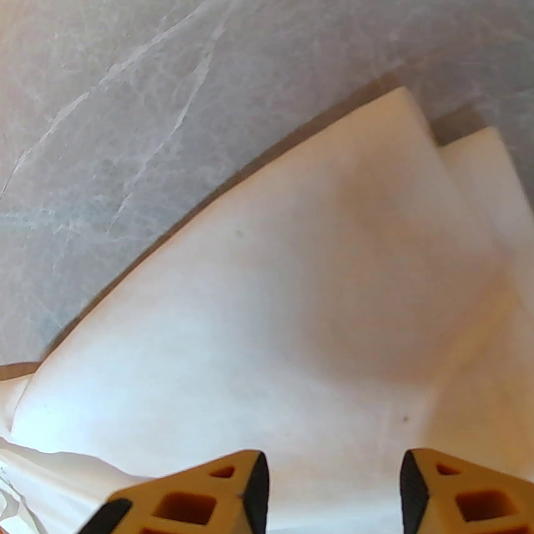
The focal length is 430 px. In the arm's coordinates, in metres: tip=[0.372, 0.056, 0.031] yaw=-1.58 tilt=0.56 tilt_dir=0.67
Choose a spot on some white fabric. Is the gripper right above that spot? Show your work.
White fabric: pixel (368, 301)
Going straight down, the gripper lands at: (365, 411)
Gap right in the picture ~ 0.001 m
Gap up in the picture ~ 0.033 m
Picture right, in the arm's axes = (cos(yaw), sin(yaw)) = (cos(-1.58), sin(-1.58)) = (-0.009, -1.000)
Picture up, in the arm's axes = (-sin(yaw), cos(yaw)) = (1.000, -0.009)
Move = gap right * picture right + gap up * picture up = 0.001 * (-0.009, -1.000) + 0.033 * (1.000, -0.009) = (0.033, -0.001) m
New position = tip + move = (0.372, 0.056) + (0.033, -0.001) = (0.405, 0.055) m
Length of the move = sqrt(0.033**2 + (-0.001)**2) = 0.033 m
Lined up (within 0.02 m)? 0.033 >= 0.02, so no
